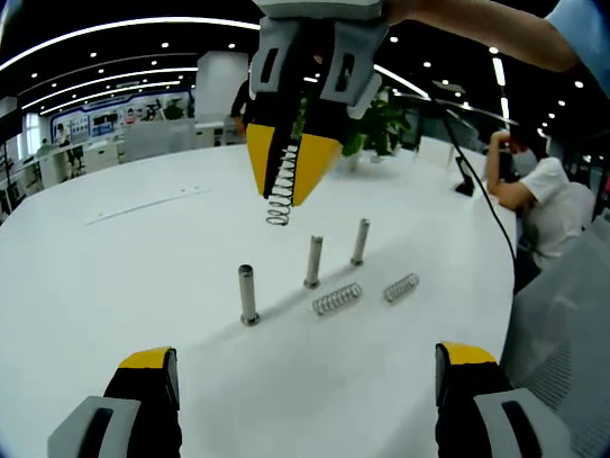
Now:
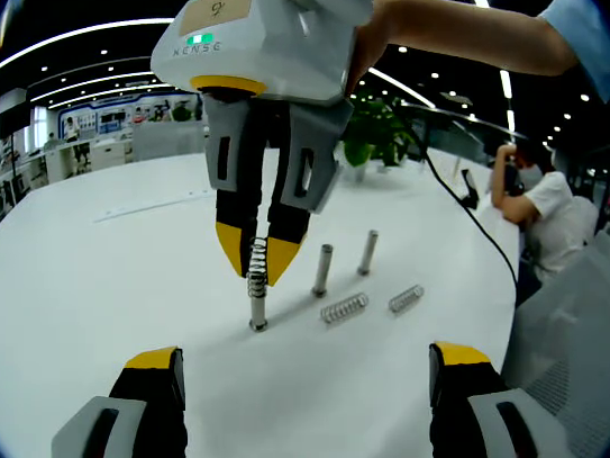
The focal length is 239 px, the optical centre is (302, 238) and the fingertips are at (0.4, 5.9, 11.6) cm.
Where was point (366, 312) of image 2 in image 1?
[360, 302]
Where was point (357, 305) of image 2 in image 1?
[350, 295]
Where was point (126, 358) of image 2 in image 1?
[121, 358]
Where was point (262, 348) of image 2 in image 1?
[254, 343]
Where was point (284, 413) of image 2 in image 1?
[278, 409]
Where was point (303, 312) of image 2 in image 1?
[296, 304]
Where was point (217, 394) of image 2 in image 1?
[211, 392]
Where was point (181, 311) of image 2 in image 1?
[174, 309]
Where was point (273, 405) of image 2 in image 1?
[267, 401]
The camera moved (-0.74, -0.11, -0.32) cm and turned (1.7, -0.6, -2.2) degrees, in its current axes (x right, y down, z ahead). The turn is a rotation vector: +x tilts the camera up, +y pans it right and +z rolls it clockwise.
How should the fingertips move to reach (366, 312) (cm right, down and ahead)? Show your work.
In image 1: (360, 302)
Lens distortion: small
Corrected for the turn = (360, 302) rotated by (-1.7, 0.6, 2.2) degrees = (361, 312)
Shift in x = 361 - 366 = -5 px, too small to triangulate
Depth ~ 24.1 cm
Right of the camera ~ 6.8 cm
Down from the camera ~ 7.9 cm
Offset = (right, down, depth) - fingertips = (6.8, 7.9, 24.1) - (0.4, 5.9, 11.6) = (6.4, 2.0, 12.5) cm
Between the fingers? no
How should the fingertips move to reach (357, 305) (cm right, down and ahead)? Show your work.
In image 1: (350, 295)
Lens distortion: small
Corrected for the turn = (350, 295) rotated by (-1.7, 0.6, 2.2) degrees = (351, 305)
Shift in x = 351 - 357 = -6 px, too small to triangulate
Depth ~ 24.4 cm
Right of the camera ~ 5.8 cm
Down from the camera ~ 7.1 cm
Offset = (right, down, depth) - fingertips = (5.8, 7.1, 24.4) - (0.4, 5.9, 11.6) = (5.4, 1.2, 12.8) cm
Between the fingers? no
